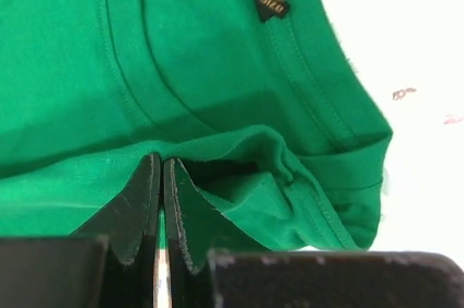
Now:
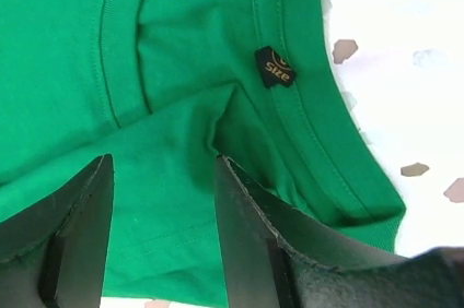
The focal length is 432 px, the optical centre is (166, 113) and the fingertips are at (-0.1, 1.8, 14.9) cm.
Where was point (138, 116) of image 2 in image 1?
[139, 57]
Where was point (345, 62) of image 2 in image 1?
out of view
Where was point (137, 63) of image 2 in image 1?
[140, 6]
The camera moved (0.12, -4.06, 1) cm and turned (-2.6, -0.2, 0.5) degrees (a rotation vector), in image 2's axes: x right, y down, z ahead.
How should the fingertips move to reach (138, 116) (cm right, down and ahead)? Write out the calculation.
In image 1: (139, 57)
Lens distortion: small
Without the rotation = (139, 57) rotated by (2.6, 0.2, -0.5) degrees = (140, 37)
Disparity in y = 37 - 116 = -79 px
Pixels from centre = 37 - 113 = -76 px
Depth = (focal length * move down - pixels from centre * move ahead) / disparity = (432 * (-4.06) - (-76) * 1) / (-79) = (-1753.92 - (-76)) / (-79) = -1677.92 / (-79) = 21.2 cm
Right of the camera = (x - centre x) * depth / focal length = (138 - 166) * 21.2 / 432 = -1.4 cm
Down from the camera = (y - centre y) * depth / focal length = (116 - 113) * 21.2 / 432 = 0.1 cm
Offset = (right, down, depth) - fingertips = (-1.4, 0.1, 21.2) - (-0.1, 1.8, 14.9) = (-1.3, -1.7, 6.3) cm
Between the fingers? no
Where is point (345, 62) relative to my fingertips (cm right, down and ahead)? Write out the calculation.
In image 1: out of view, so can't triangulate
Depth by eye: about 17.1 cm
Right of the camera = (x - centre x) * depth / focal length = (345 - 166) * 17.1 / 432 = 7.1 cm
Down from the camera = (y - centre y) * depth / focal length = (62 - 113) * 17.1 / 432 = -2.0 cm
Offset = (right, down, depth) - fingertips = (7.1, -2.0, 17.1) - (-0.1, 1.8, 14.9) = (7.2, -3.8, 2.2) cm
Between the fingers? no
